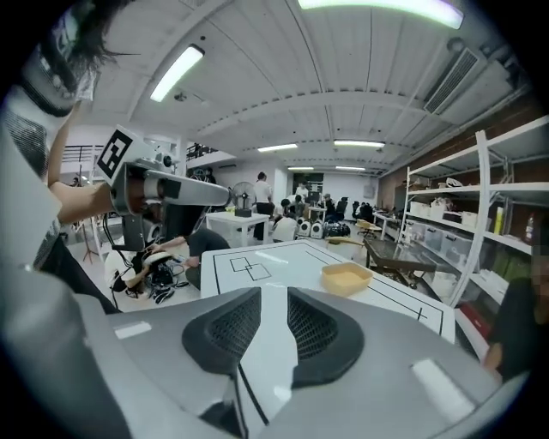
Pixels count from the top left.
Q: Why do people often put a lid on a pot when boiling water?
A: A lid keeps the heat in, so the water boils faster.
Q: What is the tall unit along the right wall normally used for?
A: It is shelving, used for storing things such as boxes and supplies.
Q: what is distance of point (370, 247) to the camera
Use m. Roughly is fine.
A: ~1.1 metres
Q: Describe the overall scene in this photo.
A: This is a wide fisheye view of a busy indoor workspace with a white ceiling and long bright lights. A gripper is in the foreground, pointing at a white surface with black line markings and a yellow container on it. Several people are sitting, standing or crouching around the room, and shelves line the right side.
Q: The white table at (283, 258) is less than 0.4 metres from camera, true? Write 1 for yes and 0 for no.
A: 0
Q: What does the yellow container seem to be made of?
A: Probably plastic
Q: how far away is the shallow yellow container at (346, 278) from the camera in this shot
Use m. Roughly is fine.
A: ~0.4 metres
